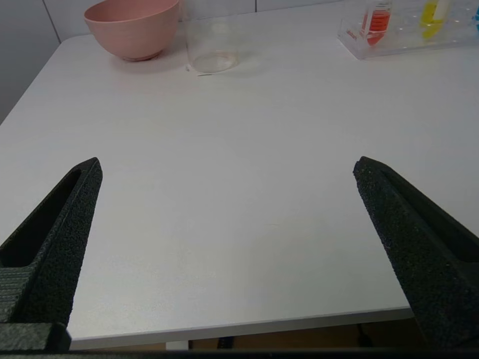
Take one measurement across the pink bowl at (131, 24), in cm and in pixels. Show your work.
Actual size ≈ 12.5 cm
Edges: (90, 30), (175, 30)
Size in pixels = 175 − 90 = 85 px
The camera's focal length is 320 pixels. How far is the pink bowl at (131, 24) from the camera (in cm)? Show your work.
Depth = focal length × actual size ÷ size in pixels = 320 × 12.5 ÷ 85 = 47.1 cm
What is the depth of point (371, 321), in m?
0.21
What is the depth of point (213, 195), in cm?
29.1
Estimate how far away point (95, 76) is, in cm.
48.7
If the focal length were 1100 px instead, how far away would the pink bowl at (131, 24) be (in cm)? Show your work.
Depth = focal length × actual size ÷ size in pixels = 1100 × 12.5 ÷ 85 = 161.8 cm
